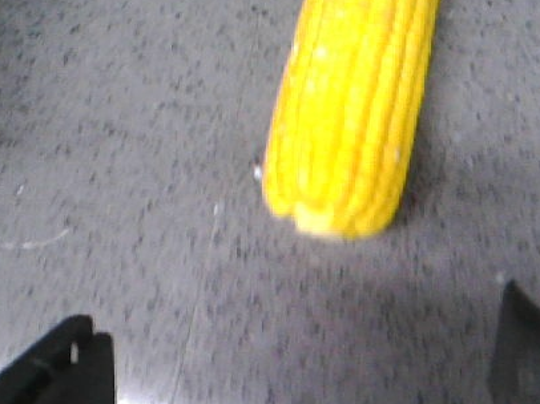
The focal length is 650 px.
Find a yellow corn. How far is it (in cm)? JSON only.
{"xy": [351, 91], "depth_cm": 22.3}
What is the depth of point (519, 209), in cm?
25.7
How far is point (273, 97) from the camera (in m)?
0.271
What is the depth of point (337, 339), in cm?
24.7
